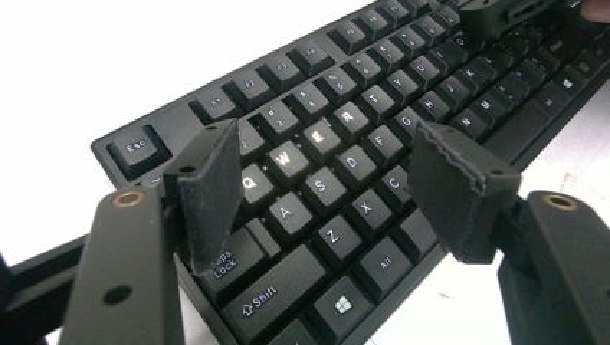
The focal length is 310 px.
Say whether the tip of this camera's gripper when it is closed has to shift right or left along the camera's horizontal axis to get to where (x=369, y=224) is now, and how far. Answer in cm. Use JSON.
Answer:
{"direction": "right", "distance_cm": 2.1}

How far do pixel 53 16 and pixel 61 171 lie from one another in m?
0.096

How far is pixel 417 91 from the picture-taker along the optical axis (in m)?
0.163

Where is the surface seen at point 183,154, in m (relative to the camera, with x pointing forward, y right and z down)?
(0.084, -0.033, -0.005)

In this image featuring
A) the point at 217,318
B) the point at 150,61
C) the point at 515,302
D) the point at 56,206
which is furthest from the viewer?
the point at 150,61

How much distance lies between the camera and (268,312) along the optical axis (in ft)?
0.354

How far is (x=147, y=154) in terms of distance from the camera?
0.408ft

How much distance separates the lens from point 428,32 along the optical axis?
179 mm

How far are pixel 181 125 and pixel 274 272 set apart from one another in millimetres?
73

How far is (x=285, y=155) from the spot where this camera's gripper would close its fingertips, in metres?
0.029

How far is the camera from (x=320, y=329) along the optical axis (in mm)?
112

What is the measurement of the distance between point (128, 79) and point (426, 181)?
0.152 m

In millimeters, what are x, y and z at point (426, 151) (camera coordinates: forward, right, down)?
(81, 31, -5)

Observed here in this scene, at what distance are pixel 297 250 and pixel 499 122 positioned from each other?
0.434 ft

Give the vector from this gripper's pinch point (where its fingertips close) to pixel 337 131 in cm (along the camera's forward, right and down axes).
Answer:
(4.1, 1.1, -1.5)

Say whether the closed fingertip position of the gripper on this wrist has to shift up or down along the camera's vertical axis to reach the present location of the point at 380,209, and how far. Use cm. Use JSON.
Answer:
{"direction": "down", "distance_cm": 2.0}

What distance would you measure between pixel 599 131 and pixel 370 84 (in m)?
0.161

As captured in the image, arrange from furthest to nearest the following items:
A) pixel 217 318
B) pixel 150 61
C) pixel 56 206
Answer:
pixel 150 61, pixel 56 206, pixel 217 318

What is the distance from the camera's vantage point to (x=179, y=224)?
0.077 metres

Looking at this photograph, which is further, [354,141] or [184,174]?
[354,141]

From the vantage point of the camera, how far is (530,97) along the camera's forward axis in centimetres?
17.9

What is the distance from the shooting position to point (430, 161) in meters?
0.079

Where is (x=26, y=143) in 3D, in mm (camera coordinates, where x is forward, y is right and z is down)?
(137, -123, -13)

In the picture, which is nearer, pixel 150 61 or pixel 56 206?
pixel 56 206

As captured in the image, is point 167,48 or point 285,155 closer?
point 285,155

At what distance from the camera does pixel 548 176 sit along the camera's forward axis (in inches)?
6.96

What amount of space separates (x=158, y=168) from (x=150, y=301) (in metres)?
0.085
